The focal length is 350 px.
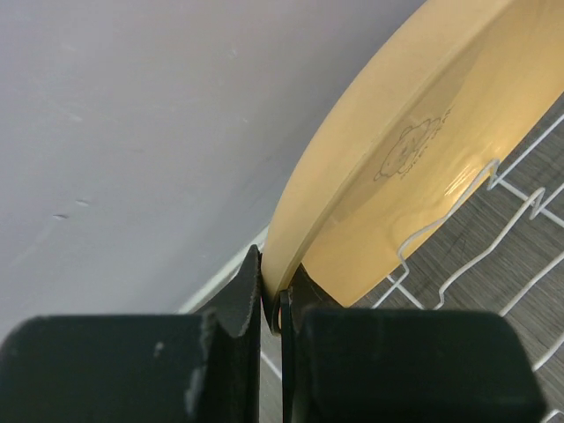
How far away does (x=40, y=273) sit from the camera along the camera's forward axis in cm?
21.3

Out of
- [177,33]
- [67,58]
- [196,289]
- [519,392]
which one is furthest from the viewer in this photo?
[196,289]

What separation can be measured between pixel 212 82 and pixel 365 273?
0.471 ft

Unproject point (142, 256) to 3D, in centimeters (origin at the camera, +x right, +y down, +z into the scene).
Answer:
(-11.0, 3.3, 26.9)

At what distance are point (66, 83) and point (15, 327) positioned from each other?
7.35 inches

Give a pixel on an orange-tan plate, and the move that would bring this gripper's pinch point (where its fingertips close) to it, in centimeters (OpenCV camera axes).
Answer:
(423, 150), offset (7.2, -4.9, 2.0)

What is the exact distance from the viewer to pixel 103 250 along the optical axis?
9.29 inches

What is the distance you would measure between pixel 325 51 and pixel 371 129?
178mm

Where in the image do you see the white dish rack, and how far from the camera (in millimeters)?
(532, 196), 252 millimeters

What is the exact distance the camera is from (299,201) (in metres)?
0.095

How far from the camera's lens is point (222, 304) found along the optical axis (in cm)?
8.5

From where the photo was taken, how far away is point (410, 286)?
0.273m

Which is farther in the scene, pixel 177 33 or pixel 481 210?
pixel 481 210

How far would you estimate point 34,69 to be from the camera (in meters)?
0.133

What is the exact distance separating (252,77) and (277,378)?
0.243 m

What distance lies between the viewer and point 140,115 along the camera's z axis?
0.580ft

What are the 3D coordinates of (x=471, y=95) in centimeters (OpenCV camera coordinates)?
(8.5, -5.3, 15.5)

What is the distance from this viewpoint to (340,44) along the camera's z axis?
23.6 centimetres

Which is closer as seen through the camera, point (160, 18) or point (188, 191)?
point (160, 18)
